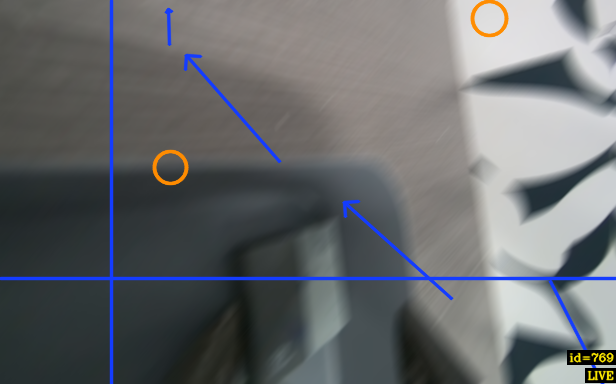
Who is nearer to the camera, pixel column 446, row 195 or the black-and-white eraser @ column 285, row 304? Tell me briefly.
The black-and-white eraser @ column 285, row 304 is closer to the camera.
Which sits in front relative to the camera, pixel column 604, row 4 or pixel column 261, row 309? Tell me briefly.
It looks like pixel column 261, row 309 is nearer.
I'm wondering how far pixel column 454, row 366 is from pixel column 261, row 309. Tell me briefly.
Around 5.6 cm, point to point.
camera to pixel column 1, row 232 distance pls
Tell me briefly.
6.3 cm or so.
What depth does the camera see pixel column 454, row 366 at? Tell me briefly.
7.1 cm or so.
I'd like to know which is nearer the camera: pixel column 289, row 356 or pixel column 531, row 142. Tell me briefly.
Closer: pixel column 289, row 356
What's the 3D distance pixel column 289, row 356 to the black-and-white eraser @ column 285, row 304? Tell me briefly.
About 1.6 cm apart.
